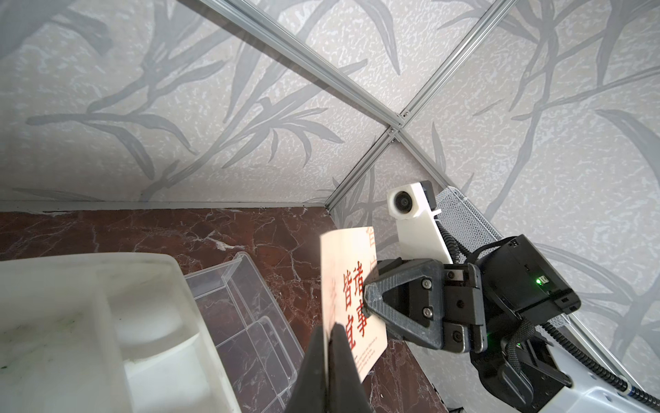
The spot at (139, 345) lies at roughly 0.175 m from the camera.
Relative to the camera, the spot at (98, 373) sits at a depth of 0.156 m.
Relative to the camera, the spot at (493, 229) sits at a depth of 0.617 m.
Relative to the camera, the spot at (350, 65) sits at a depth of 0.515 m.
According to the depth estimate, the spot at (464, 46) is 0.651 m from the camera.
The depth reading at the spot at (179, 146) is 0.449 m.
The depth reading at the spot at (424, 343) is 0.183 m.
